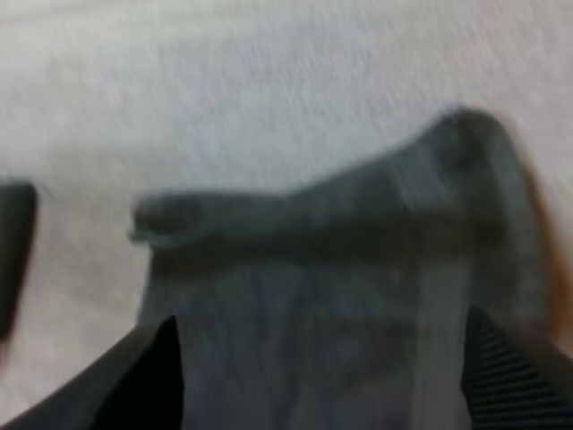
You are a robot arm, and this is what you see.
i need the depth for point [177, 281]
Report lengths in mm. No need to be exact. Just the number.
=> 424
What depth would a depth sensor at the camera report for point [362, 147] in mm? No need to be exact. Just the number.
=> 382
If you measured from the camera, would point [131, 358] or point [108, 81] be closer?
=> point [131, 358]
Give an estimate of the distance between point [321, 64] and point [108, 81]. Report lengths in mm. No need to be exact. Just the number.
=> 225
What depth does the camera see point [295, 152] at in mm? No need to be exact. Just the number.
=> 406
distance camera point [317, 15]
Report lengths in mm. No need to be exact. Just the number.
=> 428
